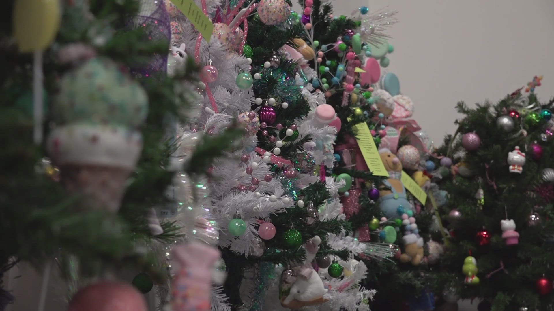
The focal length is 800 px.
Prompt: Of the white bunny ornament at 306,281 and the pink ball ornament at 108,297, which lies nearer to the camera? Answer in a sentence.
Response: Of the white bunny ornament at 306,281 and the pink ball ornament at 108,297, the one in front from the camera's view is the pink ball ornament.

Prompt: Need depth of point 508,192 from the camera. Answer in a sentence.
Response: Looking through the camera, point 508,192 is about 7.7 ft away.

Prompt: What's the camera's distance to point 322,63? Answer in a sentence.
Response: Point 322,63 has a depth from the camera of 7.4 ft.

